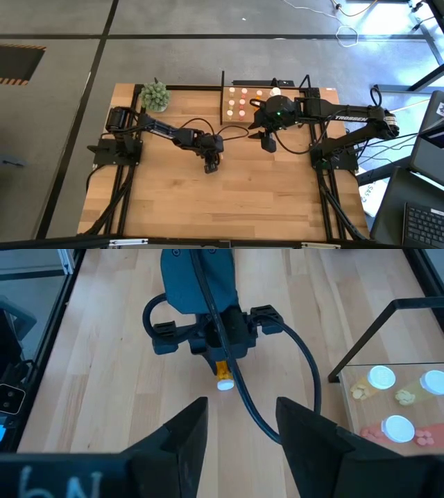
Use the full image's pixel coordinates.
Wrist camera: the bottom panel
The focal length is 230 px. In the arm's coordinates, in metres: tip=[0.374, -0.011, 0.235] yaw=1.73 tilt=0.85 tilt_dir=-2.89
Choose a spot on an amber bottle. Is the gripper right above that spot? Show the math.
Amber bottle: pixel (222, 374)
Where the gripper would land: (244, 462)
Offset right in the image ≈ -0.028 m
Offset up in the image ≈ 0.125 m
Image right, in the arm's axes = (cos(yaw), sin(yaw)) = (cos(1.73), sin(1.73)) = (-0.159, 0.987)
Image up, in the arm's axes = (-sin(yaw), cos(yaw)) = (-0.987, -0.159)
Move = offset right × image right + offset up × image up = -0.028 × (-0.159, 0.987) + 0.125 × (-0.987, -0.159) = (-0.119, -0.048) m
Target = tip + move = (0.374, -0.011) + (-0.119, -0.048) = (0.255, -0.059) m
Length of the move = √((-0.119)² + (-0.048)²) = 0.128 m
Lined up (within 0.02 m)? 0.128 ≥ 0.02, so no
